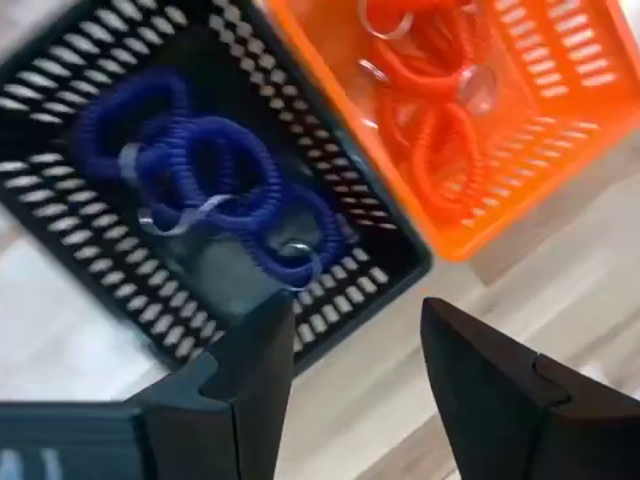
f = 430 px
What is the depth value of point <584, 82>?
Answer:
Somewhere near 192 mm.
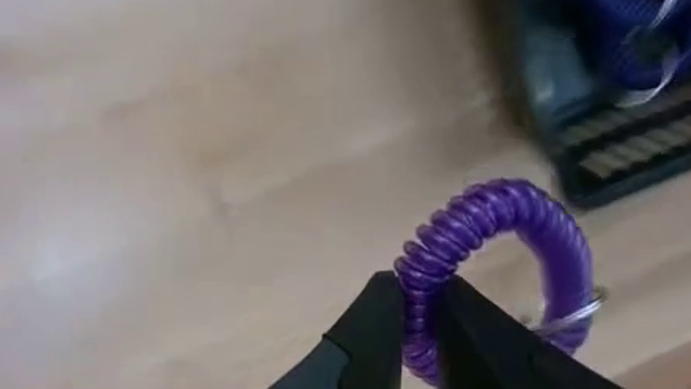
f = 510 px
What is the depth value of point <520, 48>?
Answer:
Somewhere near 146 mm.
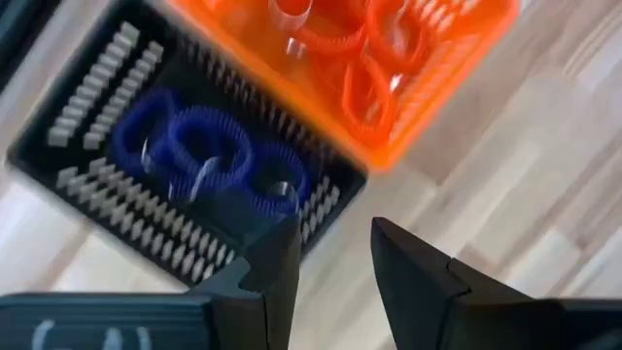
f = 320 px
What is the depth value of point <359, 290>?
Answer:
Somewhere near 233 mm.
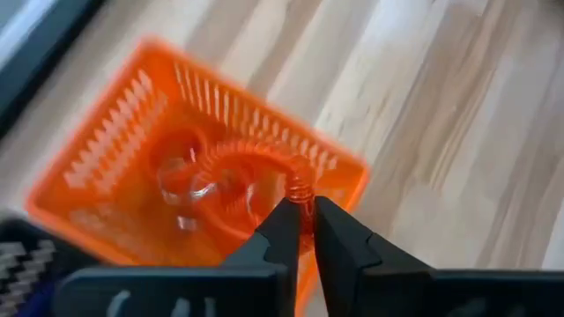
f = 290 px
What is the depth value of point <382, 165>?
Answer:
Somewhere near 233 mm.
